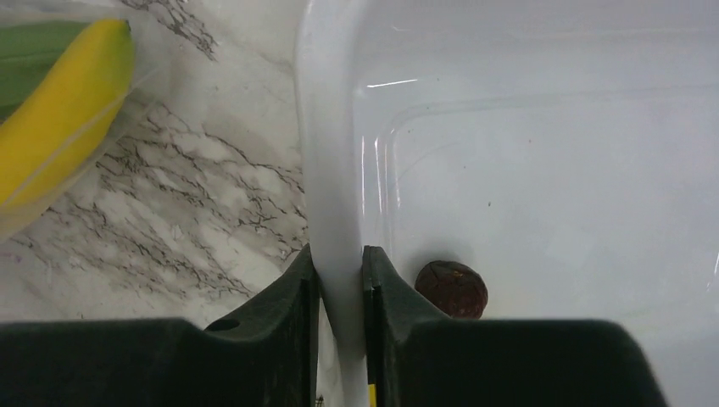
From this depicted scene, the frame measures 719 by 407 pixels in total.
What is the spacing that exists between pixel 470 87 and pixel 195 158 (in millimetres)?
190

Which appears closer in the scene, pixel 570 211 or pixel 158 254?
pixel 158 254

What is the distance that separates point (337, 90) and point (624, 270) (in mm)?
306

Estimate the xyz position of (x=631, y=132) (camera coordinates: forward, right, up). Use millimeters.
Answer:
(276, 204, 56)

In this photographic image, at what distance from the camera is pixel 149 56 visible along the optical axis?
21.9 centimetres

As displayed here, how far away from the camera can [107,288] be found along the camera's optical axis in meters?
0.250

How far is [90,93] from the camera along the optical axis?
16.9 centimetres

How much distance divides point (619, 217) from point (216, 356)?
334 mm

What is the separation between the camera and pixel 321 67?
0.112m

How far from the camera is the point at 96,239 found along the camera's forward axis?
0.240 meters

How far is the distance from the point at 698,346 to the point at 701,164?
16.4cm

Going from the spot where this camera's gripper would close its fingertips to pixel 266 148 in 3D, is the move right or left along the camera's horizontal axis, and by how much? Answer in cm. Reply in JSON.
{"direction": "left", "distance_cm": 5.7}

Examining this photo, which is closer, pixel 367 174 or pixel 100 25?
pixel 100 25

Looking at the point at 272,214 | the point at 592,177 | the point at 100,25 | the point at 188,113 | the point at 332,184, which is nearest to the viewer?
the point at 332,184

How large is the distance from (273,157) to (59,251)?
15.3 centimetres

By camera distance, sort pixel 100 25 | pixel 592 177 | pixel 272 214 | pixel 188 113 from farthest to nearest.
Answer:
pixel 592 177
pixel 272 214
pixel 188 113
pixel 100 25

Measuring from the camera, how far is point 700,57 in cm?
27.1

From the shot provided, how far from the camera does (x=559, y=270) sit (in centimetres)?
29.3

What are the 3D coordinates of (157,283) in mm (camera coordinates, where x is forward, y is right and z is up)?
(255, -143, -54)

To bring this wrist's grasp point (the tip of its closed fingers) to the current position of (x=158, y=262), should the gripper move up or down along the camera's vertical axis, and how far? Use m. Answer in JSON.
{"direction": "down", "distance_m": 0.021}

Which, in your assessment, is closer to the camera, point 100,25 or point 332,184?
point 332,184

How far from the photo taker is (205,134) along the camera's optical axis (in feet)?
0.773

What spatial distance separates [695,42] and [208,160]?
0.359 meters

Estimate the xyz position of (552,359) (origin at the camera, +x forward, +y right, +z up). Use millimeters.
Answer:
(32, 17, -13)

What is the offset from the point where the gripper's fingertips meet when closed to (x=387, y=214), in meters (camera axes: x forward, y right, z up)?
(0.112, 0.025, 0.013)

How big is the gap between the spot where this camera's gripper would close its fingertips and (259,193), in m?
0.123

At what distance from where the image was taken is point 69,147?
177 mm
